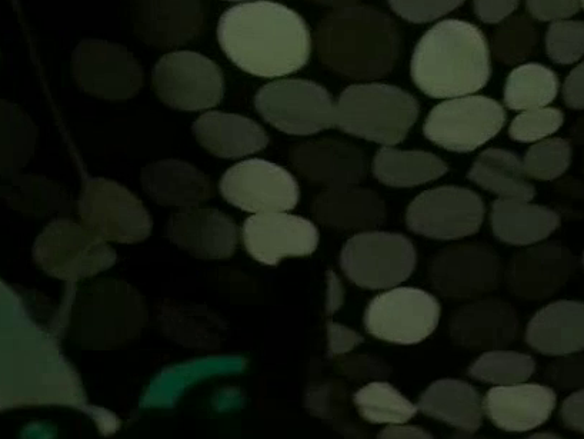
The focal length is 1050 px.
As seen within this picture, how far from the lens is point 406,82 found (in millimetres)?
540

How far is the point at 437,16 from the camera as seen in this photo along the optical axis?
1.706 feet

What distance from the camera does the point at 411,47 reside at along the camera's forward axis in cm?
52.9

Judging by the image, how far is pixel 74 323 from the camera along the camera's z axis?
2.085 feet
